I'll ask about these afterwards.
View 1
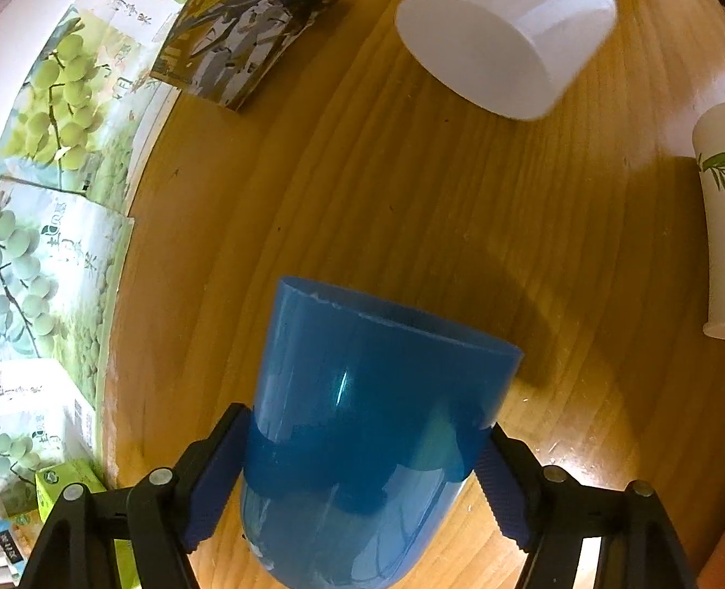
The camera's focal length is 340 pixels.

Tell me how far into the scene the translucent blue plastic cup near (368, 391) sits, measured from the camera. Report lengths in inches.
2.5
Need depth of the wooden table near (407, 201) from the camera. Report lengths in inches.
4.9
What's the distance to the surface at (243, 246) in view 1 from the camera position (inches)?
5.8
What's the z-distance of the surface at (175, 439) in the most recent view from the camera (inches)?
6.2
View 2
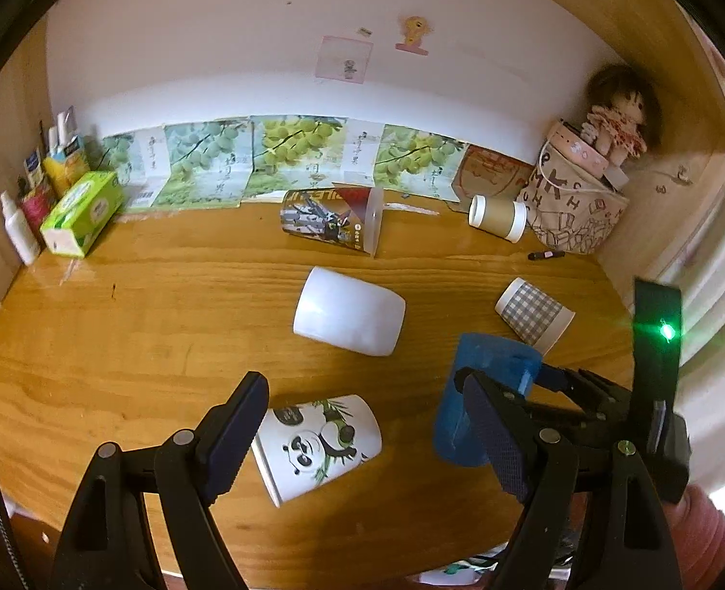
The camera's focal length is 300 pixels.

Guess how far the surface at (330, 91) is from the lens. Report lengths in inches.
14.3
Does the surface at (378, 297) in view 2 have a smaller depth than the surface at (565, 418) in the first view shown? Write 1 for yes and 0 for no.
0
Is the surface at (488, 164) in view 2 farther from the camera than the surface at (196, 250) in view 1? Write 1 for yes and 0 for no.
1
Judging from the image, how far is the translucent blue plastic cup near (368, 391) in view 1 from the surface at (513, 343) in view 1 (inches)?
2.8
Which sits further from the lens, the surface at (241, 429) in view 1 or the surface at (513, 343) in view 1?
surface at (513, 343) in view 1
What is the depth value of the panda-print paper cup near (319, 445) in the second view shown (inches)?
6.5
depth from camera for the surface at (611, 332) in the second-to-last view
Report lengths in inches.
3.9
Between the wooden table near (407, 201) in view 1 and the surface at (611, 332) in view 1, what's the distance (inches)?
3.7
